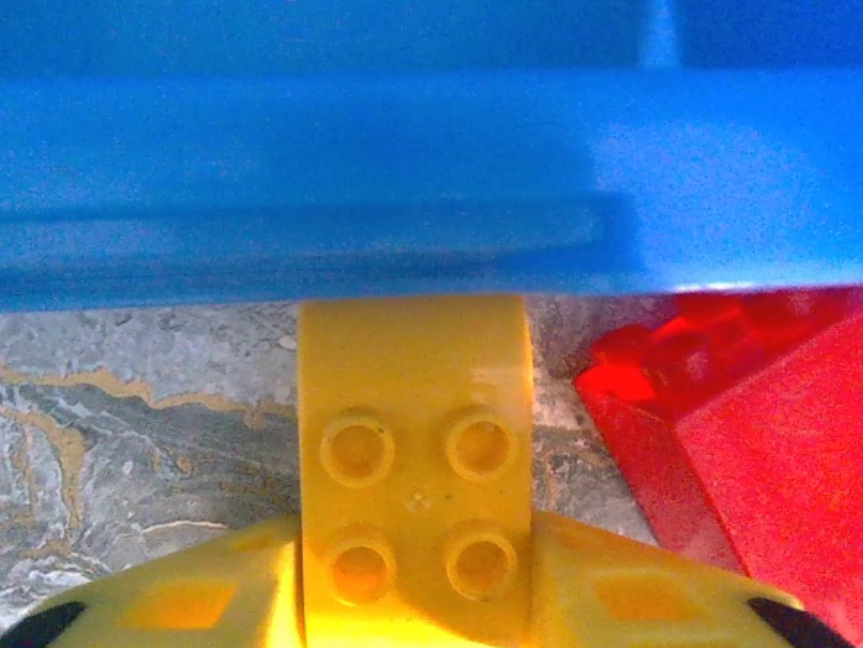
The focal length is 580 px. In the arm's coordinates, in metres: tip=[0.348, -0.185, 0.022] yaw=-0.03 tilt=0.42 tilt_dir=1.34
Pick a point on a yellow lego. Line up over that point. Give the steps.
Yellow lego: pixel (416, 385)
Spot straight below the gripper: (410, 547)
Error right in the picture ≈ -0.001 m
Error up in the picture ≈ 0.029 m
Picture right, in the arm's axes = (cos(yaw), sin(yaw)) = (cos(-0.03), sin(-0.03)) = (1.000, -0.030)
Picture up, in the arm's axes = (-sin(yaw), cos(yaw)) = (0.030, 1.000)
Move = error right × picture right + error up × picture up = -0.001 × (1.000, -0.030) + 0.029 × (0.030, 1.000) = (0.000, 0.029) m
Goal = tip + move = (0.348, -0.185) + (0.000, 0.029) = (0.348, -0.156) m
Length of the move = √(0.000² + 0.029²) = 0.029 m
Lined up to begin with (within 0.02 m)? 0.029 ≥ 0.02, so no
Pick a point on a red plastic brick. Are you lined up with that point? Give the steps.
Red plastic brick: pixel (727, 410)
Spot straight below the gripper: (410, 547)
Error right in the picture ≈ 0.036 m
Error up in the picture ≈ 0.026 m
Picture right, in the arm's axes = (cos(yaw), sin(yaw)) = (cos(-0.03), sin(-0.03)) = (1.000, -0.030)
Picture up, in the arm's axes = (-sin(yaw), cos(yaw)) = (0.030, 1.000)
Move = error right × picture right + error up × picture up = 0.036 × (1.000, -0.030) + 0.026 × (0.030, 1.000) = (0.037, 0.025) m
Goal = tip + move = (0.348, -0.185) + (0.037, 0.025) = (0.385, -0.160) m
Length of the move = √(0.037² + 0.025²) = 0.045 m
Lined up (within 0.02 m)? 0.045 ≥ 0.02, so no
